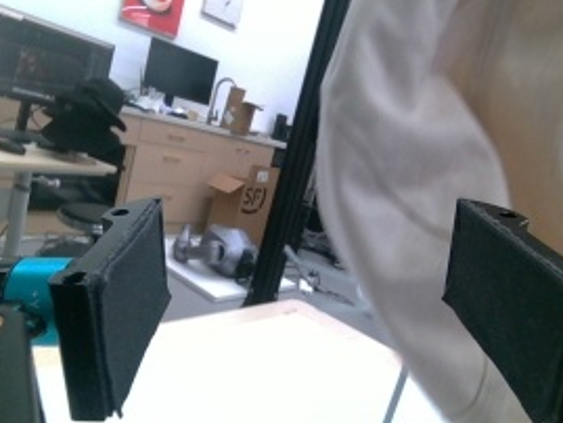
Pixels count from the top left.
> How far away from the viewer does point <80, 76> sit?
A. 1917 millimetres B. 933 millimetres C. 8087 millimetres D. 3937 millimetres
A
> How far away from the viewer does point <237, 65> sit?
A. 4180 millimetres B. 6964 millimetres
A
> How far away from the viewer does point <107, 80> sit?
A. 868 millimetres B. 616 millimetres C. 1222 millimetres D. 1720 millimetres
D
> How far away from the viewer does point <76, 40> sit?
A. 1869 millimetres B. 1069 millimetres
A
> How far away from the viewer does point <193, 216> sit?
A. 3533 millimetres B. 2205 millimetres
A
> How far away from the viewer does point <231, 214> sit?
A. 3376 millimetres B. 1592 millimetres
A
